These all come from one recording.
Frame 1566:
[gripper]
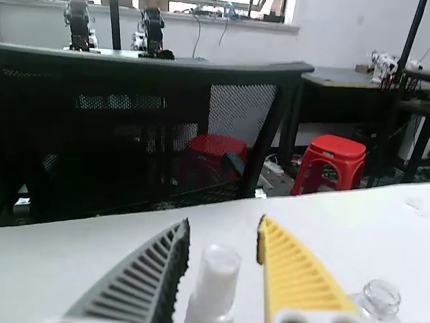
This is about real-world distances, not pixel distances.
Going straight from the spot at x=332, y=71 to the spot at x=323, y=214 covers 1869 mm.
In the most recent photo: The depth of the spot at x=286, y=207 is 424 mm.
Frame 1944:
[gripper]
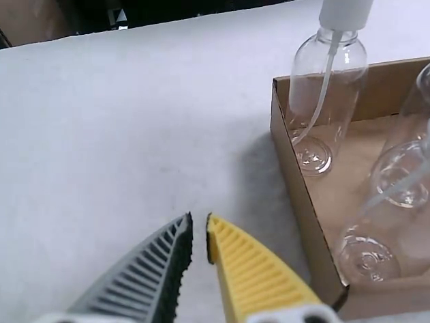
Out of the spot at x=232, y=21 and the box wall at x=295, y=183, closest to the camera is the box wall at x=295, y=183.
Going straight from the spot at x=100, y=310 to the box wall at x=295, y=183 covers 138 mm.
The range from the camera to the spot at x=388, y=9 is 343 mm.
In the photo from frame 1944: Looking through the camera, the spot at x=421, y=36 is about 307 mm away.
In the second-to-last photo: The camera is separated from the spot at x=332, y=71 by 2039 mm.
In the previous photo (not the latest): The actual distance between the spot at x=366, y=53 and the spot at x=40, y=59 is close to 2347 mm.
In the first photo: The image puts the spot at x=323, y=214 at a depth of 410 mm.
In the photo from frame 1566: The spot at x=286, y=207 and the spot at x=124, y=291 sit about 361 mm from each other.
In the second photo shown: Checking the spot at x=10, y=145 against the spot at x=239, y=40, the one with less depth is the spot at x=10, y=145.
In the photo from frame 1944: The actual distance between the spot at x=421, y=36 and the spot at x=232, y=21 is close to 203 mm.
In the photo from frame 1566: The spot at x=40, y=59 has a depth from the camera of 408 mm.
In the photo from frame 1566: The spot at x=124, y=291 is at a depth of 86 mm.
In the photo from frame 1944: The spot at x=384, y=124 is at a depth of 246 mm.
